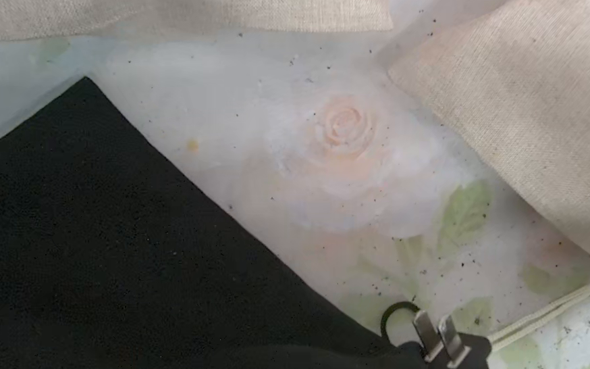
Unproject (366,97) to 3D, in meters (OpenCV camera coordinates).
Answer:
(0.047, -0.052, 0.284)

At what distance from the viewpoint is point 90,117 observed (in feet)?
0.899

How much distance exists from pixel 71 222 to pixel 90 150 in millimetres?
36

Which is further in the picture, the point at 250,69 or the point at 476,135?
the point at 250,69

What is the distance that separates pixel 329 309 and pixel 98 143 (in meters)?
0.147

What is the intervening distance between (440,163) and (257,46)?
130 mm

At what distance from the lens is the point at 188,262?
257mm

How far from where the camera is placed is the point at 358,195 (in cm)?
27.3

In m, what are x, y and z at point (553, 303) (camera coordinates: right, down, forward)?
(0.166, 0.072, 0.264)

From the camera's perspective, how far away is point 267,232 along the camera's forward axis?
0.268m

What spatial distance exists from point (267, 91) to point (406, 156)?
9.2 cm

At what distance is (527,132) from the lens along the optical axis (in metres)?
0.233

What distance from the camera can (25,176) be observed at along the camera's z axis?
0.869 feet

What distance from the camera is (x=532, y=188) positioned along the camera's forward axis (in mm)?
241

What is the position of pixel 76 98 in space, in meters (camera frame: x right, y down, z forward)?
(-0.110, -0.043, 0.276)

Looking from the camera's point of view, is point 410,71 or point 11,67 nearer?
point 410,71

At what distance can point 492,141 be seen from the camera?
0.246m

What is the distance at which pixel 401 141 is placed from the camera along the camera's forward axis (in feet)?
0.919

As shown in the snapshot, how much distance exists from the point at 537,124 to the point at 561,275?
0.344 ft

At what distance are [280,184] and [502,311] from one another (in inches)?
6.10

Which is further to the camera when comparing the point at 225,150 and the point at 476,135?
the point at 225,150
